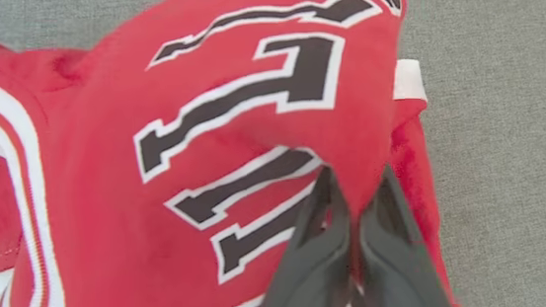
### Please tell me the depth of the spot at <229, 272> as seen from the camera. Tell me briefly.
The spot at <229, 272> appears at a camera distance of 13.3 centimeters.

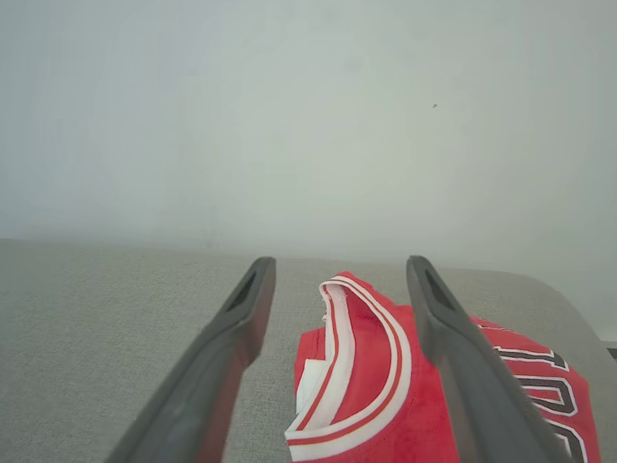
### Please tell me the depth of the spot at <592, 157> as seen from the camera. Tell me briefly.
The spot at <592, 157> appears at a camera distance of 47.3 centimeters.

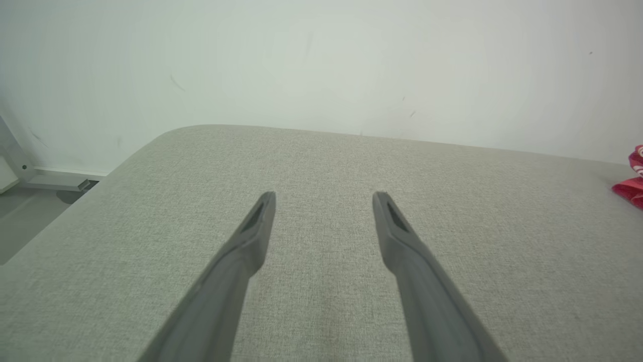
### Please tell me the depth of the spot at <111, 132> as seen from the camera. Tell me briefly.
The spot at <111, 132> appears at a camera distance of 61.8 centimeters.

